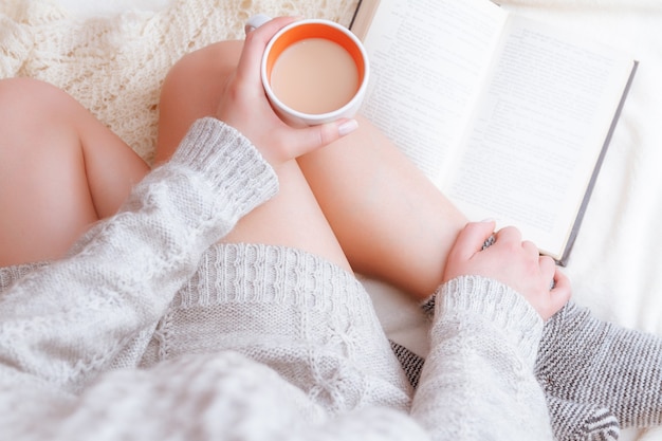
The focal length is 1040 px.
the book page at (538,133) depth (from camera) (cm): 94.5
width across the book page at (538,133) (cm): 11.8
the mug at (313,71) grasp width (cm): 8.1
the mug at (313,71) camera range (cm): 76.6
